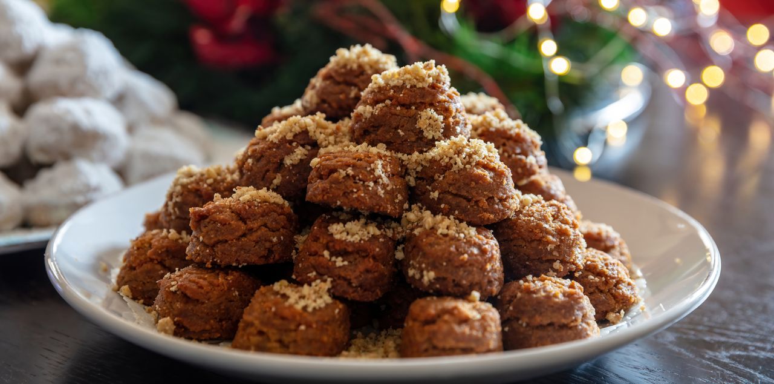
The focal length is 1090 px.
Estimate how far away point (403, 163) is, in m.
0.412
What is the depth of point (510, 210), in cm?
40.6
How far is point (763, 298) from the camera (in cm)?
49.6
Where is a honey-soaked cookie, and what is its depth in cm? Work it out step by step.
Location: (409, 108)
Endpoints: (352, 119), (459, 99)
Span in the image = sqrt((459 - 352)^2 + (119 - 99)^2) = 109 px
Physical span: about 4.2 cm
Depth = focal length * physical span / span in the image = 1090 * 4.2 / 109 = 42.0 cm
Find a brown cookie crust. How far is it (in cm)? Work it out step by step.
Location: (293, 323)
Endpoints: (240, 321), (347, 324)
Span in the image = sqrt((347 - 240)^2 + (324 - 321)^2) = 107 px
Physical span: about 3.7 cm
Depth = focal length * physical span / span in the image = 1090 * 3.7 / 107 = 37.7 cm
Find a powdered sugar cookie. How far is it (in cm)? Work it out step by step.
Location: (75, 131)
Endpoints: (26, 127), (127, 135)
Span in the image = sqrt((127 - 26)^2 + (135 - 127)^2) = 101 px
Physical span: about 5.3 cm
Depth = focal length * physical span / span in the image = 1090 * 5.3 / 101 = 57.2 cm
